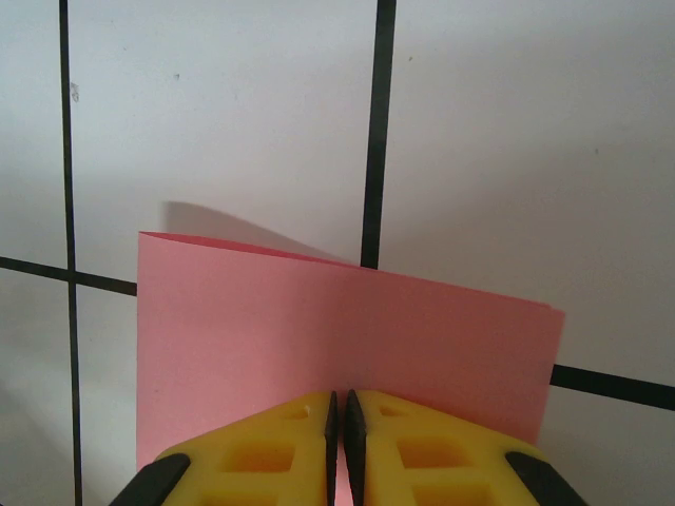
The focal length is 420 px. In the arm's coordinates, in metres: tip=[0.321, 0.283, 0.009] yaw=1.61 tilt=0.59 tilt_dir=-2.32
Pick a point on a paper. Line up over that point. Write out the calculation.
Paper: pixel (316, 337)
Going straight down, the gripper lands at: (346, 411)
Error right in the image ~ -0.003 m
Error up in the image ~ 0.018 m
Image right, in the arm's axes = (cos(yaw), sin(yaw)) = (cos(1.61), sin(1.61)) = (-0.039, 0.999)
Image up, in the arm's axes = (-sin(yaw), cos(yaw)) = (-0.999, -0.039)
Move = error right * image right + error up * image up = -0.003 * (-0.039, 0.999) + 0.018 * (-0.999, -0.039) = (-0.018, -0.004) m
Target = tip + move = (0.321, 0.283) + (-0.018, -0.004) = (0.303, 0.279) m
Distance to move = sqrt((-0.018)**2 + (-0.004)**2) = 0.018 m
Lined up before the move (within 0.02 m)? 0.018 < 0.02, so yes
